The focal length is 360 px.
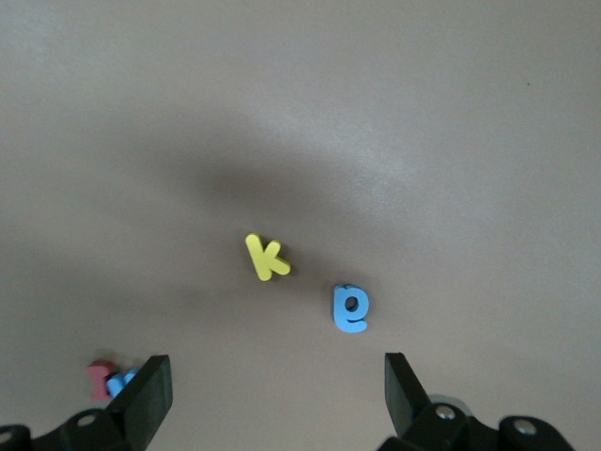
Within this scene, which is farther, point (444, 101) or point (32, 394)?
point (32, 394)

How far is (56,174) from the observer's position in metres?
0.249

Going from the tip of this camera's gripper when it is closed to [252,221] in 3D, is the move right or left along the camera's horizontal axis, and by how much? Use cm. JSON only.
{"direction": "left", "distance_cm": 2.4}

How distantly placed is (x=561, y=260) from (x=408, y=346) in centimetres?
12.2

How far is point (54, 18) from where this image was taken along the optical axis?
232mm

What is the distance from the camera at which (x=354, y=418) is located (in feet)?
0.901

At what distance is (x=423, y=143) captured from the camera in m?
0.241

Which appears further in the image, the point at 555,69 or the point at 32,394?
the point at 32,394

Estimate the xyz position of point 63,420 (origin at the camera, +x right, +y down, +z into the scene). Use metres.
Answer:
(-0.186, 0.150, 0.280)

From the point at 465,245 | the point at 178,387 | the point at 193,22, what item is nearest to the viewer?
the point at 193,22

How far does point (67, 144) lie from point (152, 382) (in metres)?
0.193

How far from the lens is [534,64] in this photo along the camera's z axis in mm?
232

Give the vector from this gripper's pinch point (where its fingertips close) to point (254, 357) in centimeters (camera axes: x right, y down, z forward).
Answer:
(-2.4, 3.7, 10.4)

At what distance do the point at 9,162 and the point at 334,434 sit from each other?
30.6 cm

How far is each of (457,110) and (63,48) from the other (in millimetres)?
261

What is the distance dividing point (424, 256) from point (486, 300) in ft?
0.183

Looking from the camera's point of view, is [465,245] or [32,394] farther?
[32,394]

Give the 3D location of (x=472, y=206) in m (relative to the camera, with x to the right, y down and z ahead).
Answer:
(0.116, -0.014, 0.247)

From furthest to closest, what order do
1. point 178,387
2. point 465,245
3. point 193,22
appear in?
point 178,387 > point 465,245 > point 193,22

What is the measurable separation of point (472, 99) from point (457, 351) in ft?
0.582

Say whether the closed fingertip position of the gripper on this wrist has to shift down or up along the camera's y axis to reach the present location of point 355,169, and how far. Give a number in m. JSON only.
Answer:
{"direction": "up", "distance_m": 0.098}

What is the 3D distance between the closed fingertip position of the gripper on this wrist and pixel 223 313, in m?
0.110

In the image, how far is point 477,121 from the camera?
0.238 m

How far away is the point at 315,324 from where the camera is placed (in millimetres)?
263

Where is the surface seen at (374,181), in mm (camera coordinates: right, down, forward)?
(48, -31, 246)

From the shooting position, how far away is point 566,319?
0.259 m

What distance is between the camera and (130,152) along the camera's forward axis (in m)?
0.246
